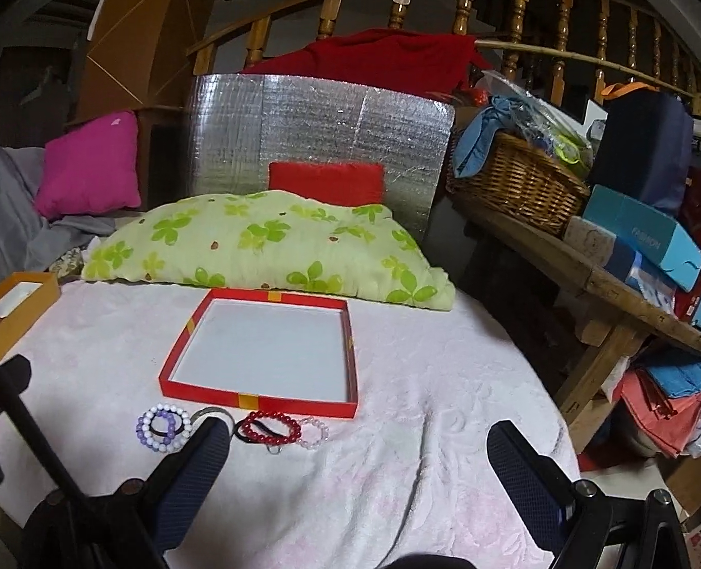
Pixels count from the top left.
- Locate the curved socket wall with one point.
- I'd need a view that shows the curved socket wall, and this one doesn't.
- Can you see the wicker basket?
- yes
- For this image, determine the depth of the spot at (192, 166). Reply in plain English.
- That's 43.0 inches.
